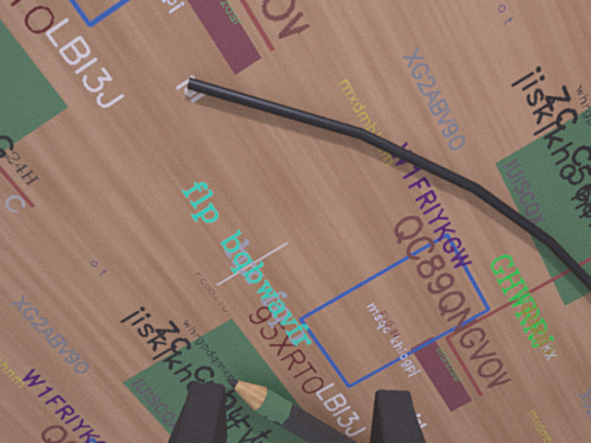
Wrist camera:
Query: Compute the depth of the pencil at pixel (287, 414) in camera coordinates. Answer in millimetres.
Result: about 210 mm
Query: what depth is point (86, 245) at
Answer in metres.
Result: about 0.191 m
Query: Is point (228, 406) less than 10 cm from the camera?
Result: no
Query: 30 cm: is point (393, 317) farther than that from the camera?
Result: no
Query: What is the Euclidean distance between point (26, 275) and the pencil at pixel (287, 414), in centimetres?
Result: about 10.8 cm
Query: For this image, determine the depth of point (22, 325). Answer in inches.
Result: about 7.8 in
